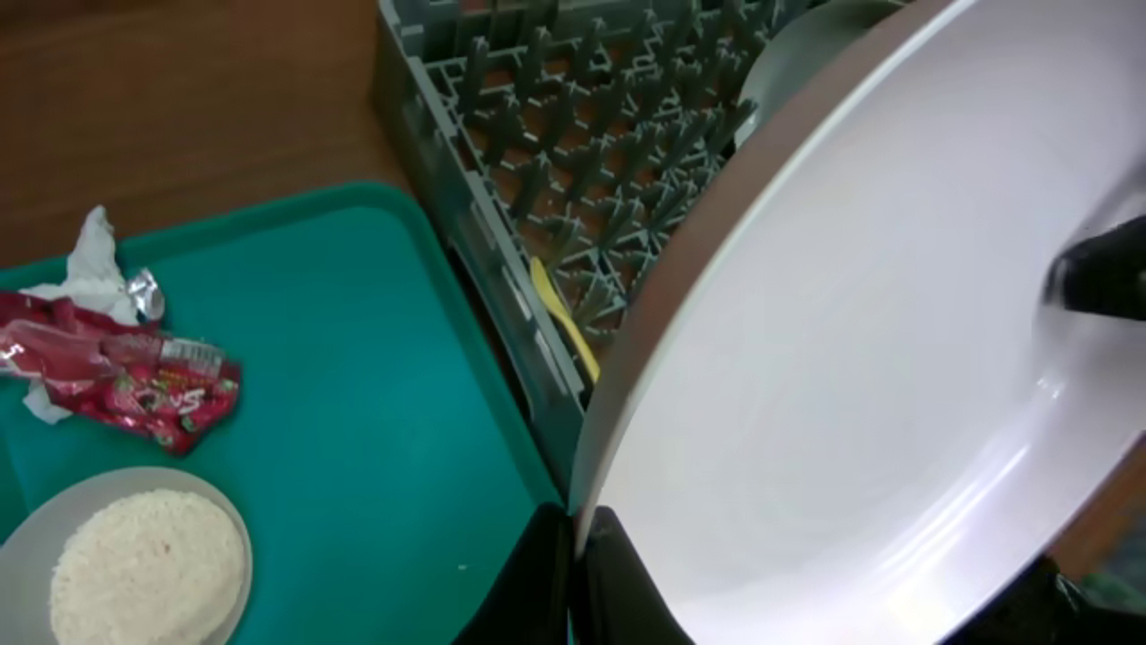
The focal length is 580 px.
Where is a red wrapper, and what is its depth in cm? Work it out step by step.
Position in the image: (149, 382)
Edge pixels: (93, 417), (126, 326)
Size in pixels = √((126 - 93)² + (417 - 326)²) = 97 px
Real size ≈ 5.4 cm
Depth = focal length · real size / size in pixels = 580 · 5.4 / 97 = 32.3 cm
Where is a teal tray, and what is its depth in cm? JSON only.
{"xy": [371, 459], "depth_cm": 39.9}
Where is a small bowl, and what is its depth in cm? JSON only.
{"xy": [33, 547], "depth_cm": 30.8}
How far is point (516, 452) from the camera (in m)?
0.43
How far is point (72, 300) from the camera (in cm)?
35.7
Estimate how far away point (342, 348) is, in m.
0.42
